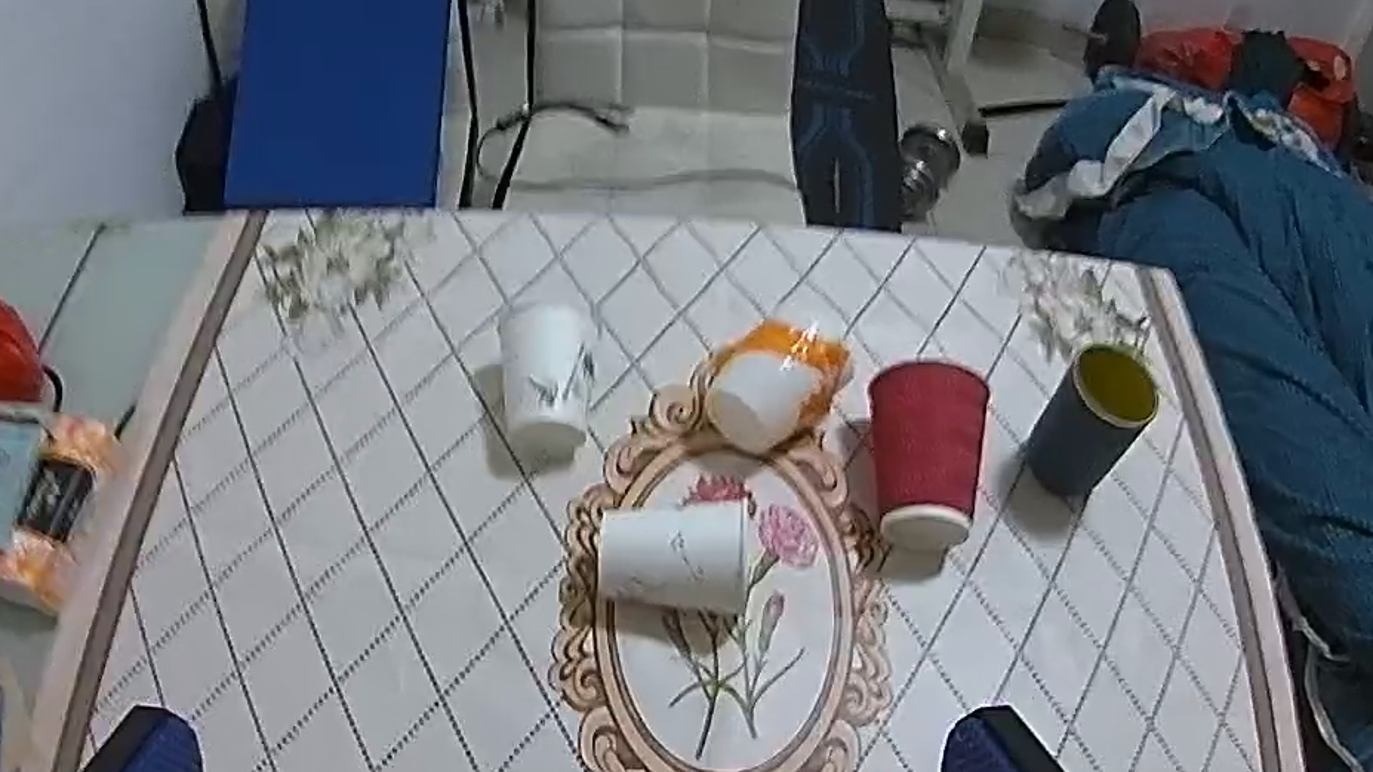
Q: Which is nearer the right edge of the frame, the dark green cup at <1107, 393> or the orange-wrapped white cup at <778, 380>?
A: the dark green cup
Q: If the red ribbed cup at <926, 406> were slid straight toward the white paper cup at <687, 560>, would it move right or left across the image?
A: left
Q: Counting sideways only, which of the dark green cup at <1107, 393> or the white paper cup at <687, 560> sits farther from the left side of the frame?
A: the dark green cup
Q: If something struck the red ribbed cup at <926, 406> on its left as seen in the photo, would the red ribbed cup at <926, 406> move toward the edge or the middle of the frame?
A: the edge
